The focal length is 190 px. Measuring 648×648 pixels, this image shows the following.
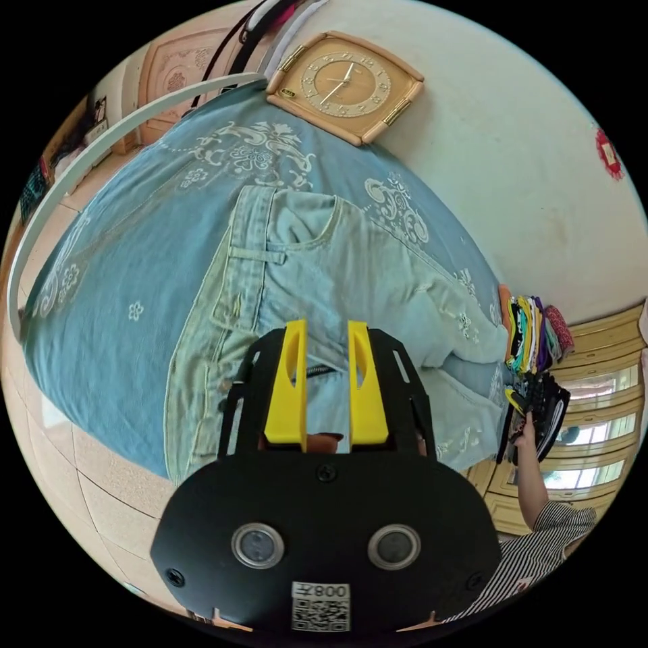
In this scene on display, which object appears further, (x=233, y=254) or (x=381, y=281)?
(x=381, y=281)

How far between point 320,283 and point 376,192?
29.0cm

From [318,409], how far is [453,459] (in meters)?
0.387

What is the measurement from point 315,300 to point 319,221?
0.106 m

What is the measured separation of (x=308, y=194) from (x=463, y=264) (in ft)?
1.690

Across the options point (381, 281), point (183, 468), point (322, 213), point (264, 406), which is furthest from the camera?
point (381, 281)

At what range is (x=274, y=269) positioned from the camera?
19.2 centimetres

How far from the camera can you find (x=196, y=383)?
0.146m

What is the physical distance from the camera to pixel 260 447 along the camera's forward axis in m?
0.057

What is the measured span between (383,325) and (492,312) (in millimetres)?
649

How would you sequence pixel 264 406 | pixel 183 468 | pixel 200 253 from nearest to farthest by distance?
pixel 264 406 → pixel 183 468 → pixel 200 253

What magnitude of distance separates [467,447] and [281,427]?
0.544m

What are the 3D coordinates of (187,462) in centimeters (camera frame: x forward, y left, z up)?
(12.6, 13.4, -12.9)

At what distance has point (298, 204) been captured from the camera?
0.687 feet

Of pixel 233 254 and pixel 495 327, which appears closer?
pixel 233 254

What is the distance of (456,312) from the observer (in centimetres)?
38.7

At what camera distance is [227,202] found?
0.623 ft

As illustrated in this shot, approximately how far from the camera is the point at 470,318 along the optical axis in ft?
1.425

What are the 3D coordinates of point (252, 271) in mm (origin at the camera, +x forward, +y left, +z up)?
(185, 77, 60)

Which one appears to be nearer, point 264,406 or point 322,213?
point 264,406

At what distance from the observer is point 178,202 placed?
15.9cm

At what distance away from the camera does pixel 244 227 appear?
7.42 inches

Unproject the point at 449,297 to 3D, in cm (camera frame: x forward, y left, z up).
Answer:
(38.7, -28.9, 7.4)
